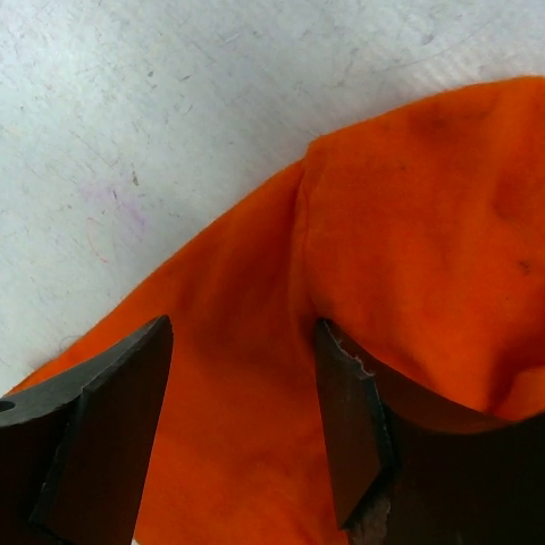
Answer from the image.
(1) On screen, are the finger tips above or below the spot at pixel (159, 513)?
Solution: The finger tips appear above the spot at pixel (159, 513) in the frame.
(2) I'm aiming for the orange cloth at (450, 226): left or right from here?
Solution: Right.
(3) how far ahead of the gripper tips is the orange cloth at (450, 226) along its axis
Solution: About 0.4 inches, forward only.
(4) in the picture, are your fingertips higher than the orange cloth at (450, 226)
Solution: No.
